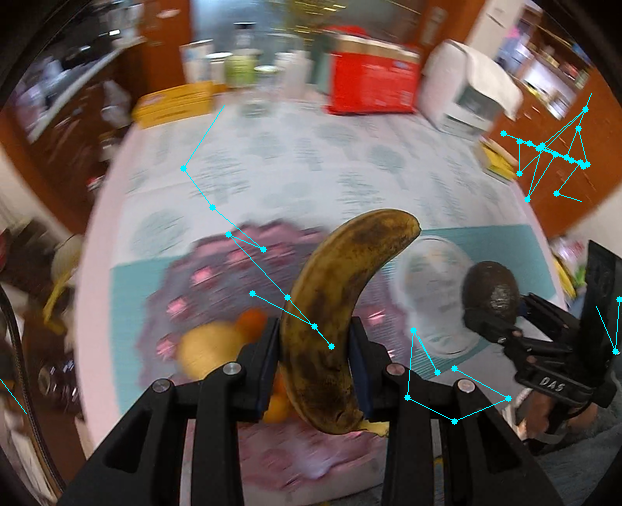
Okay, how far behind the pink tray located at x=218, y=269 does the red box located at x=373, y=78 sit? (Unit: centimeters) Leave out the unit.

16.4

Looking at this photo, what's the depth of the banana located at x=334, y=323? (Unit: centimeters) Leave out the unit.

10.9

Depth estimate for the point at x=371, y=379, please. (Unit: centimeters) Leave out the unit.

7.6

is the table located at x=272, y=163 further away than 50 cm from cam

no

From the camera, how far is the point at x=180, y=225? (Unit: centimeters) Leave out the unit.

31.1

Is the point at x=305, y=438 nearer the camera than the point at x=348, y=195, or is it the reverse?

point at x=305, y=438

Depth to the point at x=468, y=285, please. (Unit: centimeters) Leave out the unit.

16.4

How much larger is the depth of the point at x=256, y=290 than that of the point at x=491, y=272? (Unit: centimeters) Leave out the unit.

12.1

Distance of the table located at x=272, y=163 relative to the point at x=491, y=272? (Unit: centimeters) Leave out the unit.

36.1

